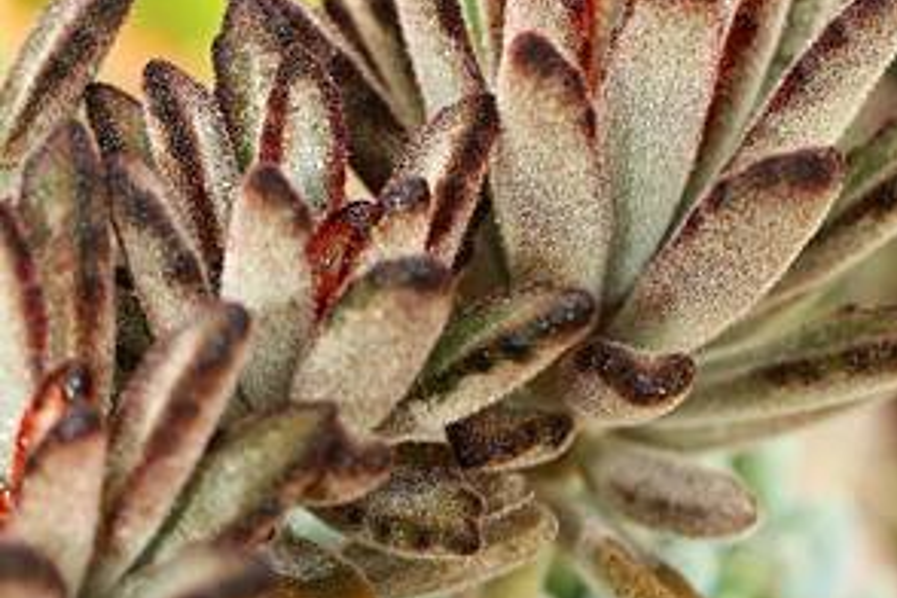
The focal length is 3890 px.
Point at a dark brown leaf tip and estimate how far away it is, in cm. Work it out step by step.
Pixel: (507, 437)
Opposite edges: (450, 443), (572, 431)
Apparent size = √((572 − 450)² + (443 − 431)²) = 123 px
Real size ≈ 1.5 cm
Distance = focal length × real size / apparent size = 3890 × 1.5 / 123 = 47.4 cm
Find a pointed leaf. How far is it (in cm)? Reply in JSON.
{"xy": [657, 108], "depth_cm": 48.1}
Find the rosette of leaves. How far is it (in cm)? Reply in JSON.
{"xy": [626, 175], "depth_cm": 48.9}
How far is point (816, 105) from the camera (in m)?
0.474
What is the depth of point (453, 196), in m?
0.466
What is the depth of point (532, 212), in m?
0.483
